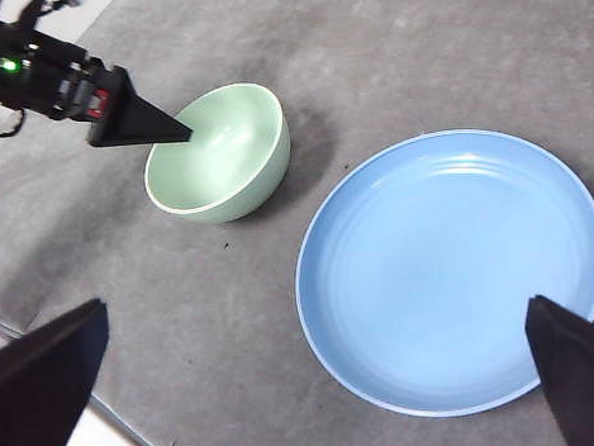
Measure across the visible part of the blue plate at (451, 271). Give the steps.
Actual span ≈ 19.6 cm
Edge pixels: (347, 389), (549, 153)
Span in the image = √((549 - 347)² + (389 - 153)²) = 311 px
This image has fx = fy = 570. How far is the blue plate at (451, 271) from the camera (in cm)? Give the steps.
Distance from the camera = focal length × actual span / span in the image = 570 × 19.6 / 311 = 35.9 cm
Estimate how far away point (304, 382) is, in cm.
38.5
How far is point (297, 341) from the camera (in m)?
0.40
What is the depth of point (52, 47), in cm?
42.7
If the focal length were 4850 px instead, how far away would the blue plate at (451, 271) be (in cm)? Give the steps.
Distance from the camera = focal length × actual span / span in the image = 4850 × 19.6 / 311 = 305.7 cm
